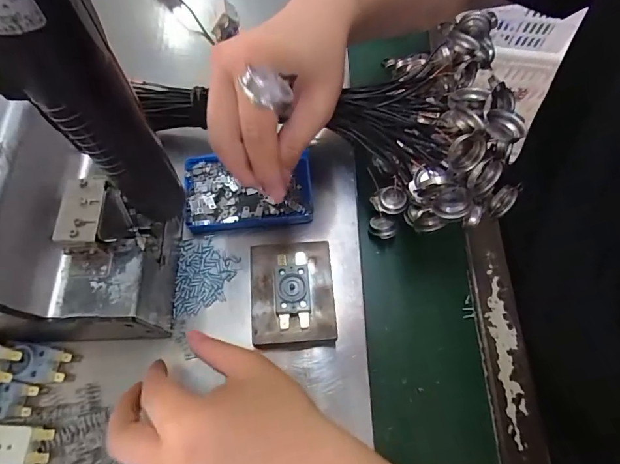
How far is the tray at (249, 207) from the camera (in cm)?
36.4
